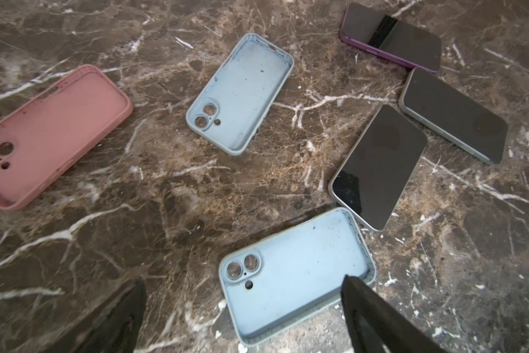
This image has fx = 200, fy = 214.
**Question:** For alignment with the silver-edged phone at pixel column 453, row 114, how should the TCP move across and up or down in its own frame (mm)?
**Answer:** right by 279, up by 40

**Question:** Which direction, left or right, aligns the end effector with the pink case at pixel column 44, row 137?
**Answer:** left

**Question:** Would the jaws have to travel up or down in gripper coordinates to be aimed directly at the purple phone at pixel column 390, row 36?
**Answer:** up

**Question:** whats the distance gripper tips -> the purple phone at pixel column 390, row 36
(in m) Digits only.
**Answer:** 0.370

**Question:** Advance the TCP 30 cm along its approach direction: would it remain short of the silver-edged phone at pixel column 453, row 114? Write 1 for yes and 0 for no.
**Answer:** 0

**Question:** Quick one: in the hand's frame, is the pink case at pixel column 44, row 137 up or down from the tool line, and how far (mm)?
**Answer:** up by 31

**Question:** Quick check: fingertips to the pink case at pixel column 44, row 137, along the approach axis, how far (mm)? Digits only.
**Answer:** 138

